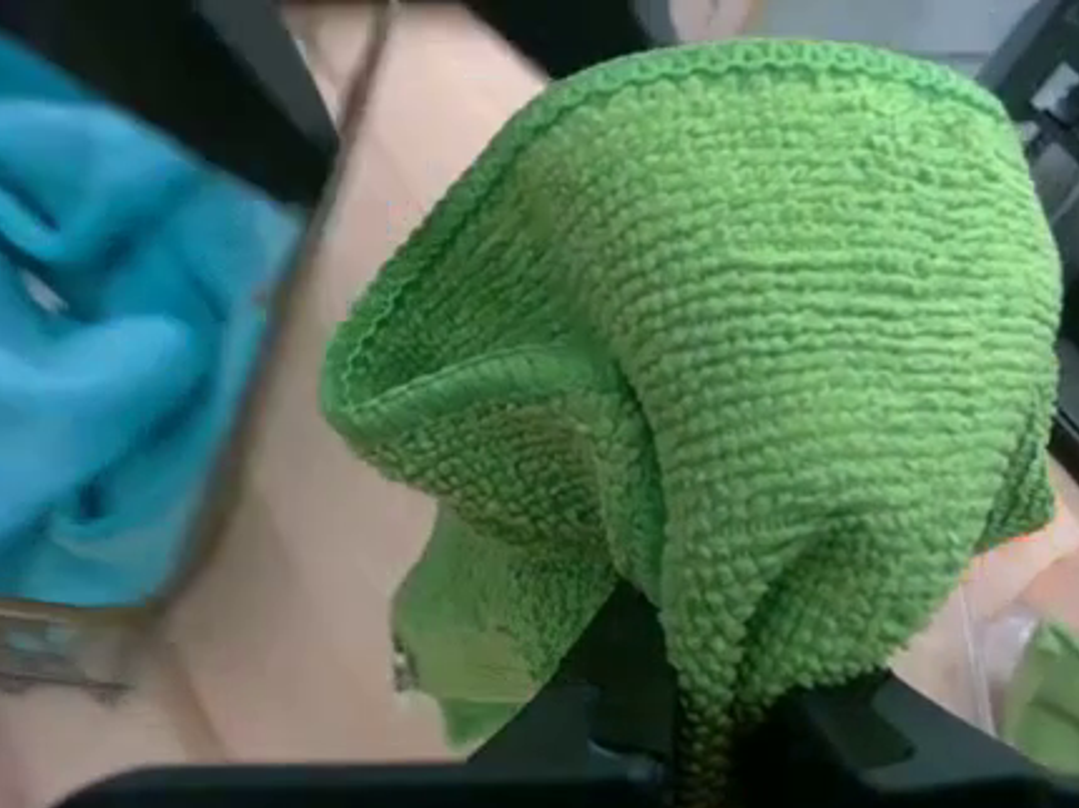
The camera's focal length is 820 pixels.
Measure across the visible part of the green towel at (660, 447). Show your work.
Actual size ≈ 11.3 cm
Edges: (432, 694), (988, 93)
Apparent size = √((988 - 432)² + (694 - 93)²) = 819 px
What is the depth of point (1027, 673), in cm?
38.0
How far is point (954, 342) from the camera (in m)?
0.082
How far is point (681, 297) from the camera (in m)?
0.079
